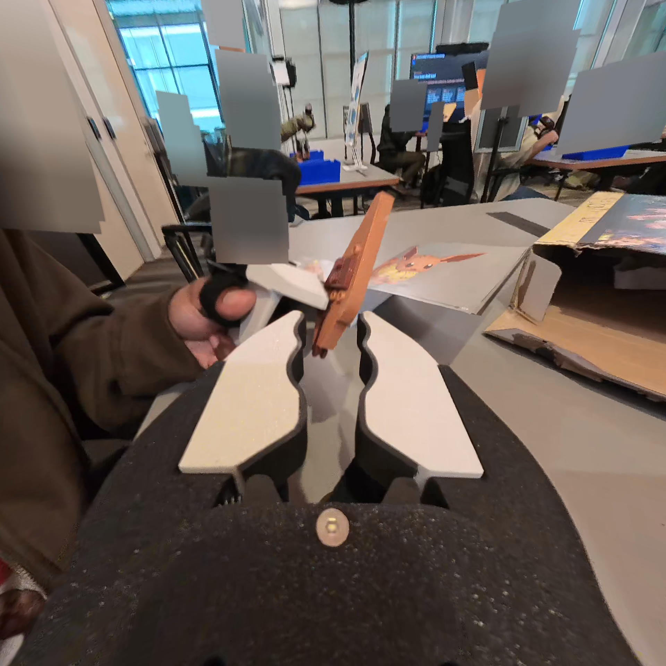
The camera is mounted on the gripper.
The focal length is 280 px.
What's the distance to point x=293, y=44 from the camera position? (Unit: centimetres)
Around 485.1 centimetres.
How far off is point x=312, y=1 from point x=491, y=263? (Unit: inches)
Around 269.5 inches.
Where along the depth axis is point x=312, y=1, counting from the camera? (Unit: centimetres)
Around 454.2 centimetres.
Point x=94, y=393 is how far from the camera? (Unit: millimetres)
Around 255 millimetres.
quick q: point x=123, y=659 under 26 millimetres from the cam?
No.
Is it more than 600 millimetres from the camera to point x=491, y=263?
No.
